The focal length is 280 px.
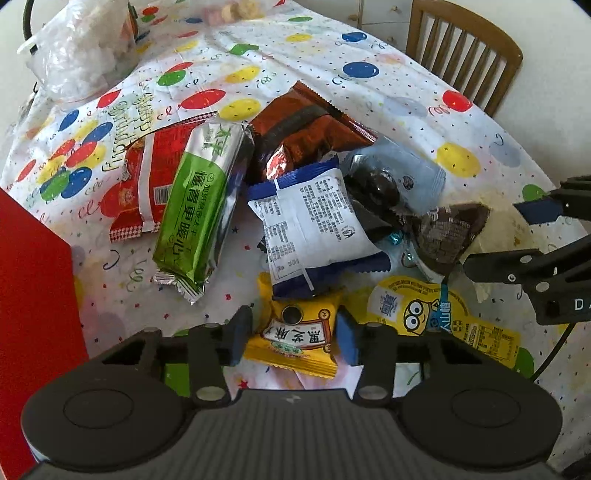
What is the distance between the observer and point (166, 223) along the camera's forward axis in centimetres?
17.3

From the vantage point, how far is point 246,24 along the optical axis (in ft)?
1.329

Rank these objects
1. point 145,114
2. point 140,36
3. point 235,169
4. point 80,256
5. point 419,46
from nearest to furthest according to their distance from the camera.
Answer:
point 235,169
point 80,256
point 145,114
point 140,36
point 419,46

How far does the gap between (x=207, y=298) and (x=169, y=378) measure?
0.061 m

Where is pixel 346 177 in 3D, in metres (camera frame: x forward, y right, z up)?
(0.182, 0.037, 0.046)

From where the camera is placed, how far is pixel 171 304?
0.575 ft

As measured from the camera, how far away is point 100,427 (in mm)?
39

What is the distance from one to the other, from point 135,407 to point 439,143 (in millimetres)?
291

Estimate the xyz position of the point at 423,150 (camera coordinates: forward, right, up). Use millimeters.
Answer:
(227, 123, 90)

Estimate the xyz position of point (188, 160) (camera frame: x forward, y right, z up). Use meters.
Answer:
(0.173, -0.070, 0.058)

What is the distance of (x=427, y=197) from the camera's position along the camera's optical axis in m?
0.197

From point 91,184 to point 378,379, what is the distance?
0.310 m

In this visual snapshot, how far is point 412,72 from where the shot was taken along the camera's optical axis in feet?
0.964

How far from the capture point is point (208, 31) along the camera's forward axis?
0.400 m

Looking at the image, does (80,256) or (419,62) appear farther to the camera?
(419,62)

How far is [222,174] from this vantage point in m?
0.162

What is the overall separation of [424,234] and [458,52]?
973 millimetres

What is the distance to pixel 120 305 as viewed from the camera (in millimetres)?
176

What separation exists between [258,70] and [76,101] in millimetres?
326

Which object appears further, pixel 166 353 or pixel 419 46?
pixel 419 46

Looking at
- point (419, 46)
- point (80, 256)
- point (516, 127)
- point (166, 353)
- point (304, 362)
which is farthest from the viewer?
point (419, 46)

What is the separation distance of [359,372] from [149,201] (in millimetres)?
191

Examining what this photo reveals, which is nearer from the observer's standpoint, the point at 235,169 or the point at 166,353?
the point at 166,353
